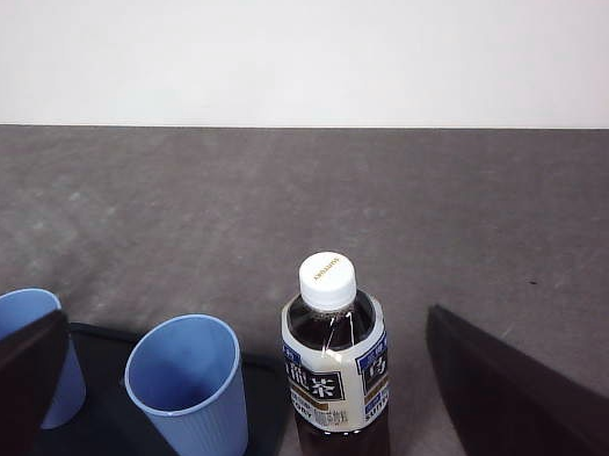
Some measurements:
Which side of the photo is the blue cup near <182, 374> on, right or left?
left

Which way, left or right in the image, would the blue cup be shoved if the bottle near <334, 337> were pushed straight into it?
left

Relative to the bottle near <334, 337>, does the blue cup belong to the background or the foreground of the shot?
the background

